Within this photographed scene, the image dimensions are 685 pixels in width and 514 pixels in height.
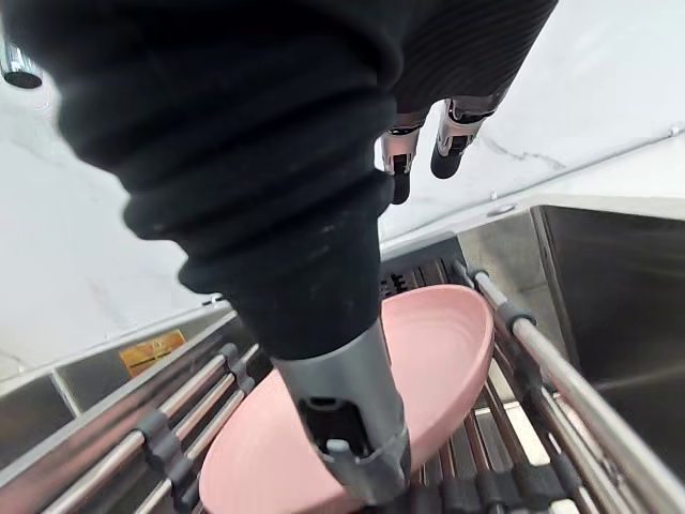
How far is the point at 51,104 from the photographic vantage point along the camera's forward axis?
20.26 inches

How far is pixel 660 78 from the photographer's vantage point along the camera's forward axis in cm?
37.6

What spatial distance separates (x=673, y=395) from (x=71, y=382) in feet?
2.221

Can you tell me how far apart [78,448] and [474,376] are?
0.225 meters

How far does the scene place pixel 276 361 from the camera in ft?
0.230

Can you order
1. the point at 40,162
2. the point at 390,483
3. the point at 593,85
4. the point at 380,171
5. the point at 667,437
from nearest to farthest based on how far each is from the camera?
the point at 380,171 → the point at 390,483 → the point at 667,437 → the point at 593,85 → the point at 40,162

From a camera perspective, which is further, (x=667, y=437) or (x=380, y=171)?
(x=667, y=437)

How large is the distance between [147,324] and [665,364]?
0.652 metres

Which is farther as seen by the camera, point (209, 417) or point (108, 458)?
point (209, 417)

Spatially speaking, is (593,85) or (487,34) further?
(593,85)

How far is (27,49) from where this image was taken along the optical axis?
42mm

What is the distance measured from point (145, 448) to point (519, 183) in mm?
481

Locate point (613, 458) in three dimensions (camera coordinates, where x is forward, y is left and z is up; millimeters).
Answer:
(67, -59, -40)

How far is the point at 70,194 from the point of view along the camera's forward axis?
0.566 metres

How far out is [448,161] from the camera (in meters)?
0.186

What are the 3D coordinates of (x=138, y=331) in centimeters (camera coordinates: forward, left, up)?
(55.2, 33.5, -10.5)

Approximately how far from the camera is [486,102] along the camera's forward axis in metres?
0.118

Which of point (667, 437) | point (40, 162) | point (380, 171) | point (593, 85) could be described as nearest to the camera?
point (380, 171)

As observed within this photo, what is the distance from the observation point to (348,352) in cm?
6.4

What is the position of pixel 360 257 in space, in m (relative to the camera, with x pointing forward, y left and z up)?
(0.058, -0.005, 0.002)

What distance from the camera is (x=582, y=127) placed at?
401 mm

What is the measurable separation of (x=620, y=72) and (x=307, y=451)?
53.4cm

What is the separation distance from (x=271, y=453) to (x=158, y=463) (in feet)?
0.222
